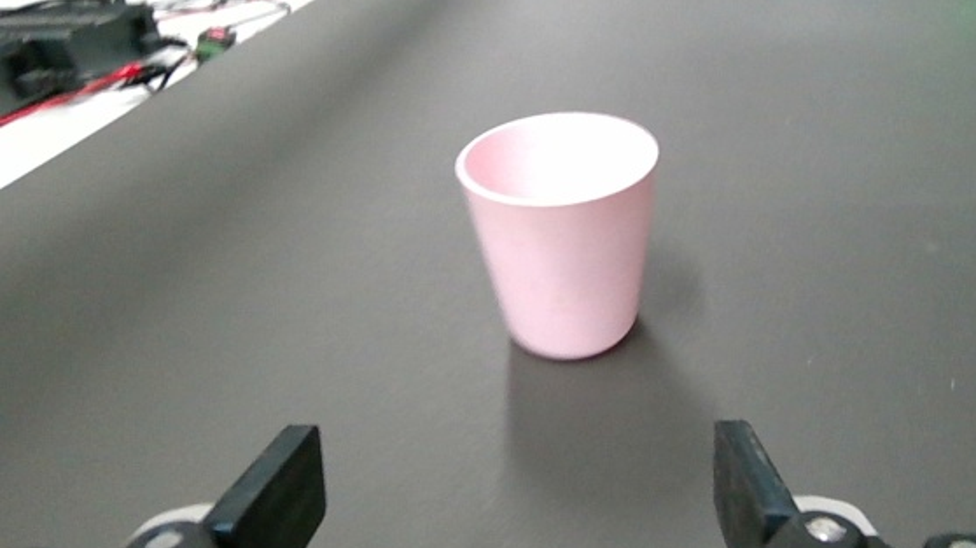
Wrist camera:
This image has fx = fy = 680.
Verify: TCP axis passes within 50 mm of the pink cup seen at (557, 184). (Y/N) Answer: N
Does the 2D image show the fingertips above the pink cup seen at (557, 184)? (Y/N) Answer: N
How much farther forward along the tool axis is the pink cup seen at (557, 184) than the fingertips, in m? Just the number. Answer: 0.137
